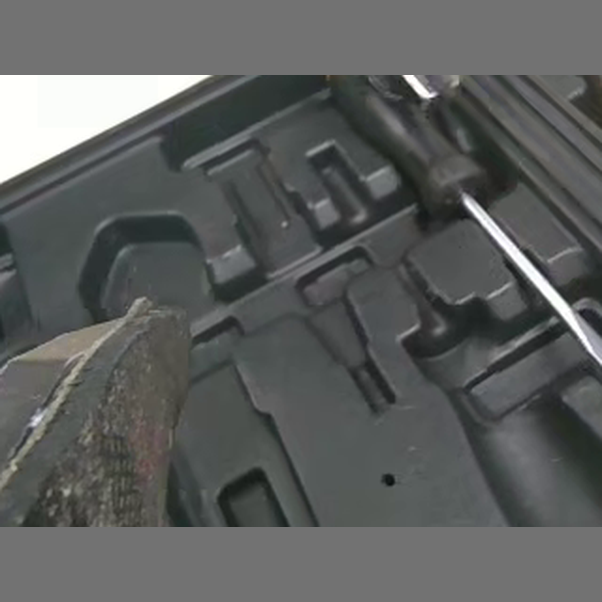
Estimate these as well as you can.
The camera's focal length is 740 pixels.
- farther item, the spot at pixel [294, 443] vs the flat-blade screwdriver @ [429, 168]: flat-blade screwdriver @ [429, 168]
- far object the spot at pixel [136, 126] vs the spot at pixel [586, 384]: spot at pixel [136, 126]
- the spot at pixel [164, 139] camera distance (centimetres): 27
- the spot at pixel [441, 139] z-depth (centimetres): 23
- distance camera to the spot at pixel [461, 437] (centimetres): 18
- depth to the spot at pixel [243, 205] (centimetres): 25
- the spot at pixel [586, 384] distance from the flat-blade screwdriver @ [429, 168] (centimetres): 8
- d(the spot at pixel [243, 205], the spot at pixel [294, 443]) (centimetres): 9
